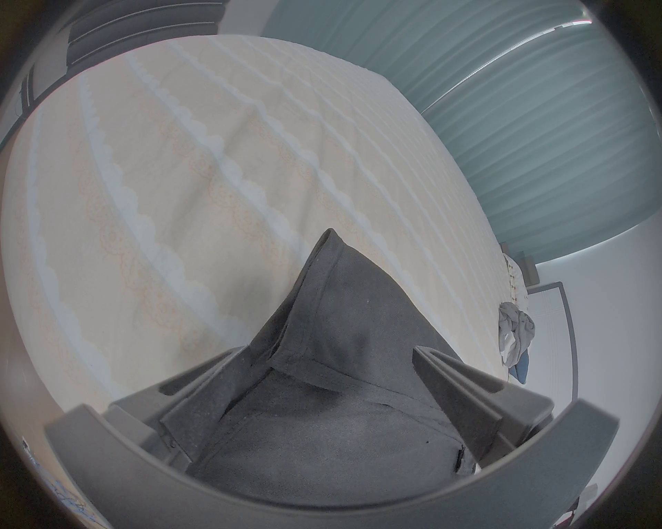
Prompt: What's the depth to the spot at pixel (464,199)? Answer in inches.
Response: I'd estimate 22.8 in.

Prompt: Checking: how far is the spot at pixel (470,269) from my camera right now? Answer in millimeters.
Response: Its depth is about 367 mm.

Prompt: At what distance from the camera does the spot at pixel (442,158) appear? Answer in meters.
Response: That's 0.593 m.

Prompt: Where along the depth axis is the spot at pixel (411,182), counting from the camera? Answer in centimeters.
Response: 29.5 cm or so.

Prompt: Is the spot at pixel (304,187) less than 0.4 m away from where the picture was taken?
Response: Yes

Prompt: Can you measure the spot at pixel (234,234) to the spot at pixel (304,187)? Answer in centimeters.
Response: roughly 7.9 cm

